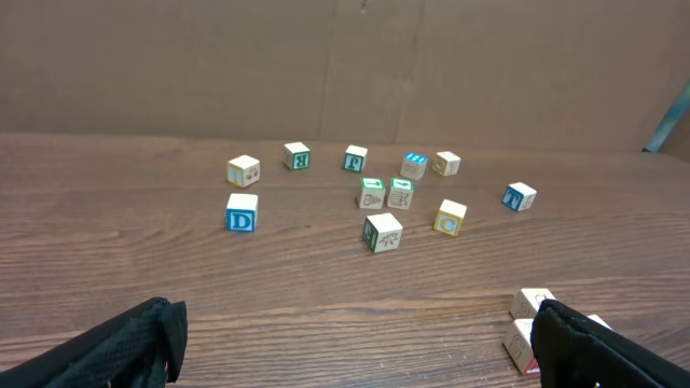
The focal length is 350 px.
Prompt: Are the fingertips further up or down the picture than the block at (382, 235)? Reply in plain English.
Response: In the picture, the fingertips appear further down.

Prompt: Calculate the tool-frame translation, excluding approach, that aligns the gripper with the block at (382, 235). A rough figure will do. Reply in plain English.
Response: To center the block at (382, 235) on the tool axis, the gripper moves 4 centimetres right and 13 centimetres down.

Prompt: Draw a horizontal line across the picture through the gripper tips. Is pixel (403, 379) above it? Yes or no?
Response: No.

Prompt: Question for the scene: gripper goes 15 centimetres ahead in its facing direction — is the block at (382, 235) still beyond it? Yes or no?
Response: yes

